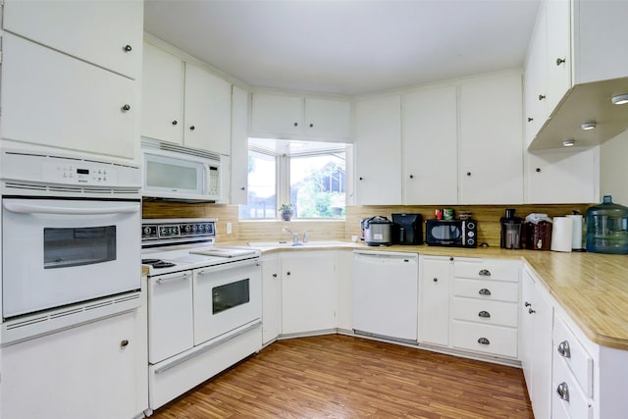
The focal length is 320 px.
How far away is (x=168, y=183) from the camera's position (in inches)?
89.7

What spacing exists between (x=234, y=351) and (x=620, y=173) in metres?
3.24

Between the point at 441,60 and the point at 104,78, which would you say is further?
the point at 441,60

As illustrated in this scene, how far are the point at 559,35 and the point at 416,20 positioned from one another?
2.79 feet

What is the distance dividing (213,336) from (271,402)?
59 centimetres

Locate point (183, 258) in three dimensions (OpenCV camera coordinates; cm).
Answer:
(-92, 35, 227)

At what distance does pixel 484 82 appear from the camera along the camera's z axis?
2844 mm

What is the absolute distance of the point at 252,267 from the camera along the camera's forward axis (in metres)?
2.62

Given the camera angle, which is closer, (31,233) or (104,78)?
(31,233)

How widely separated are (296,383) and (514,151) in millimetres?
2546

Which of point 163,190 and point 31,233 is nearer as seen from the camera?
point 31,233

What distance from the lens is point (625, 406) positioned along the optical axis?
818 millimetres

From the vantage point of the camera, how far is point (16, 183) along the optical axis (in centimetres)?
129

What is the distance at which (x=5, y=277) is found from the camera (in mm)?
1247

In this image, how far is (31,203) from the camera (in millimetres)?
1324

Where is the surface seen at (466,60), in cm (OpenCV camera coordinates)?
(123, -121, 261)

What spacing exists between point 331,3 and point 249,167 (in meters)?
2.00

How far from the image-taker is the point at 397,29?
217cm

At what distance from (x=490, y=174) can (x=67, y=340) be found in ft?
10.3

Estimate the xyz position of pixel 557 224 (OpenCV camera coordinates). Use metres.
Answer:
(1.91, 0.12, 2.52)

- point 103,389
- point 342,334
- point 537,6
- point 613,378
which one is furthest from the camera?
point 342,334

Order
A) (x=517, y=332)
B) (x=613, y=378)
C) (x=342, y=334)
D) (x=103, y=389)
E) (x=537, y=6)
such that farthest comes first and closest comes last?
(x=342, y=334)
(x=517, y=332)
(x=537, y=6)
(x=103, y=389)
(x=613, y=378)

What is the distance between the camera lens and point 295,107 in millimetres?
3273
